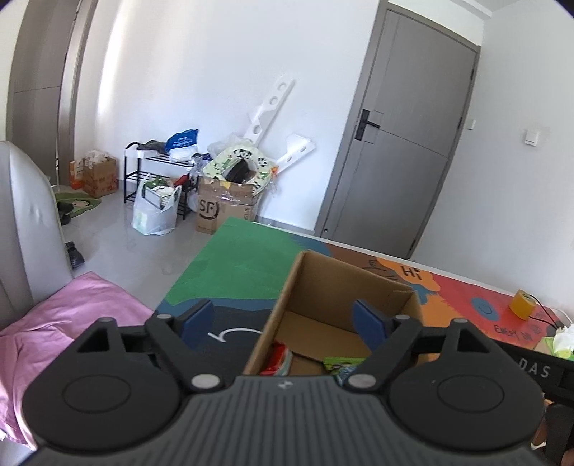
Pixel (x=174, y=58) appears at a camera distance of 1.600 meters.
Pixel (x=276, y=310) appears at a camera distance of 0.222 meters.
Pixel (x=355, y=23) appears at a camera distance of 1.371 meters.
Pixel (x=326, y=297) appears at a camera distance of 0.336 meters.
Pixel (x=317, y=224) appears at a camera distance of 2.090 meters.
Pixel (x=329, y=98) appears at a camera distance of 1.659 meters.
